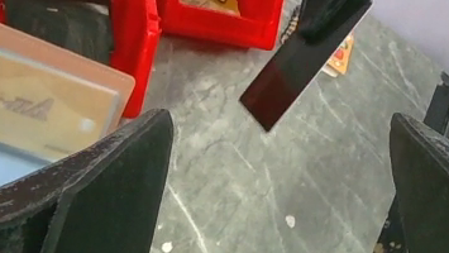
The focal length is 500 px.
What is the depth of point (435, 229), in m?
0.109
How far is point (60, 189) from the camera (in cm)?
8.8
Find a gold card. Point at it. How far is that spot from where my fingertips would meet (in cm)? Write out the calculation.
Where the fingertips would meet: at (288, 126), depth ~ 14.9 cm
Gold card: at (20, 104), depth ~ 31.7 cm
Ahead = object depth - fingertip depth = 31.7 - 14.9 = 16.8 cm
Right of the fingertips ~ -17.1 cm
Down from the fingertips ~ 0.7 cm
Total distance = sqrt(ahead**2 + right**2 + down**2) = sqrt(16.8**2 + (-17.1)**2 + 0.7**2) = 24.0 cm
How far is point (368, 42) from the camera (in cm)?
69.0
